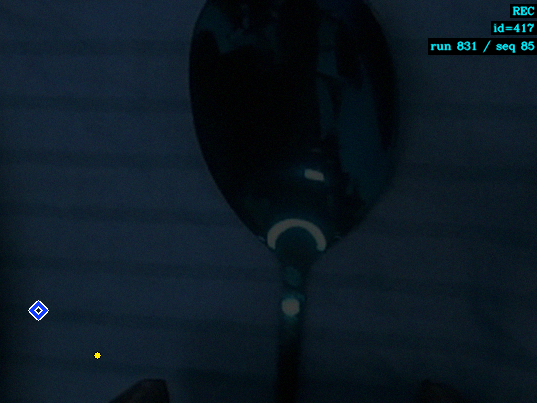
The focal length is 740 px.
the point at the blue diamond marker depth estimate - 0.162 metres
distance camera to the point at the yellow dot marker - 0.159 metres
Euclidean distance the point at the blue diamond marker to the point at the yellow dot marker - 0.017 metres
